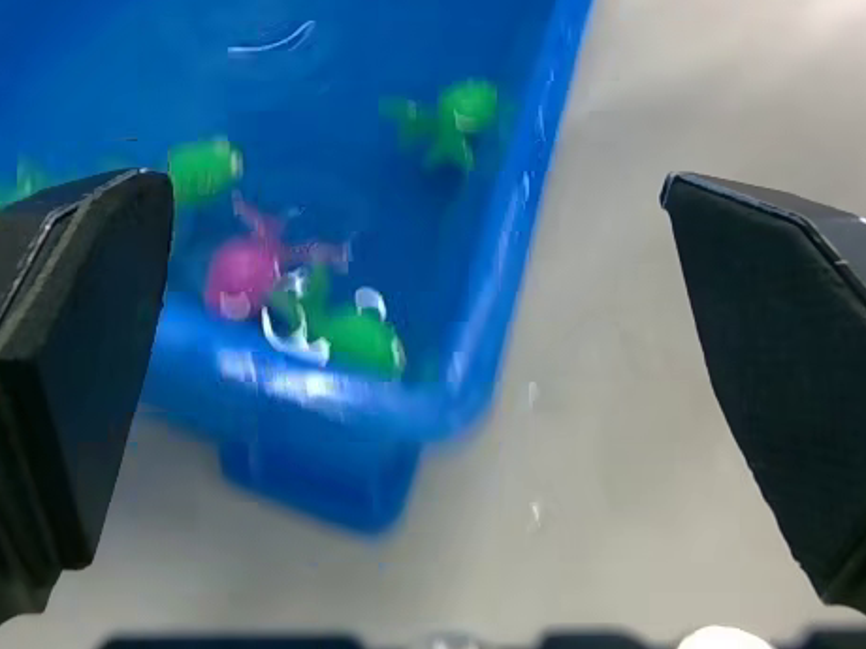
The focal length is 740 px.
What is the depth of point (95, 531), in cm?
7.0
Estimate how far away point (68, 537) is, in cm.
6.7
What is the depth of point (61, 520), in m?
0.066
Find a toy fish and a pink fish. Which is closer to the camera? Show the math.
Toy fish: at (467, 104), depth ≈ 22.5 cm
Pink fish: at (251, 260), depth ≈ 19.4 cm
Depths: 19.4 < 22.5
Answer: pink fish
